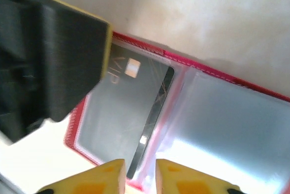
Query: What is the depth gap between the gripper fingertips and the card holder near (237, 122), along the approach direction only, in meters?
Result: Still 0.026 m.
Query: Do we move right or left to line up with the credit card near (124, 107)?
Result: My answer: left.
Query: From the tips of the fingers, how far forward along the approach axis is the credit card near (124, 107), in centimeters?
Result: 5.7 cm along the approach axis.
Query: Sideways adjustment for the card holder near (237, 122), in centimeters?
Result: Looks like 5.7 cm to the right.
